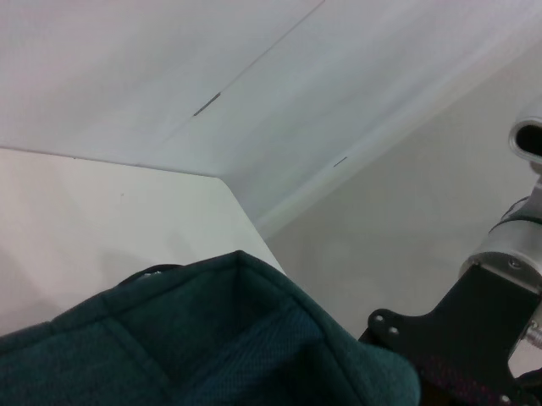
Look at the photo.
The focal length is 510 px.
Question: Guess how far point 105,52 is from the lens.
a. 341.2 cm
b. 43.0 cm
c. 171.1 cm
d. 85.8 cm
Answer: b. 43.0 cm

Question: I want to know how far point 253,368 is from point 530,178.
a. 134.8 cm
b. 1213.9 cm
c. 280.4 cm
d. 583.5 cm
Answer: a. 134.8 cm

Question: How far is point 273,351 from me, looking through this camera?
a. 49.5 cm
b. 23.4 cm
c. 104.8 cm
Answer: b. 23.4 cm

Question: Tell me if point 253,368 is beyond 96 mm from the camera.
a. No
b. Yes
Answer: b. Yes

